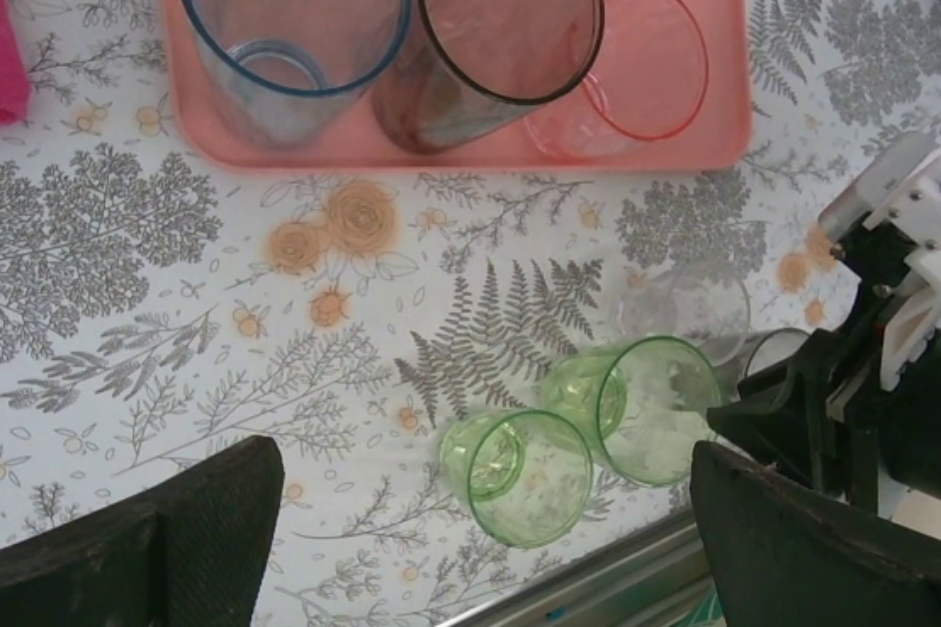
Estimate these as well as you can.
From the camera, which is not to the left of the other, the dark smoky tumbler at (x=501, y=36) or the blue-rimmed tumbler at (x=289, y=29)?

the dark smoky tumbler

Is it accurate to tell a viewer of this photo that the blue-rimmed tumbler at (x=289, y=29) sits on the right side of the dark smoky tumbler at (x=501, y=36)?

no

